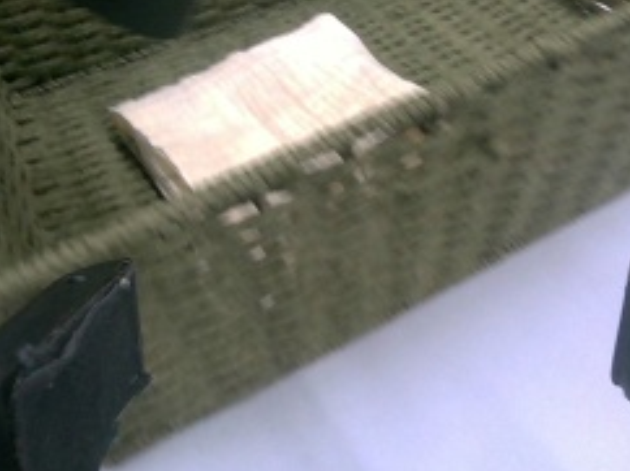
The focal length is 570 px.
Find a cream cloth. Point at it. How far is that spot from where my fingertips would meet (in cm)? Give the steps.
Where the fingertips would meet: pixel (374, 284), depth ≈ 11.2 cm
Cream cloth: pixel (298, 84), depth ≈ 30.8 cm
Forward = object depth − fingertip depth = 30.8 − 11.2 = 19.6 cm
Right of the fingertips ≈ -2.6 cm
Down from the fingertips ≈ -9.8 cm
Straight-line distance = √(forward² + right² + down²) = √(19.6² + (-2.6)² + (-9.8)²) = 22.1 cm
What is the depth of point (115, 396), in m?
0.08
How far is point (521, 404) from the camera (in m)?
0.23
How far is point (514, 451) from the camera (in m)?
0.21
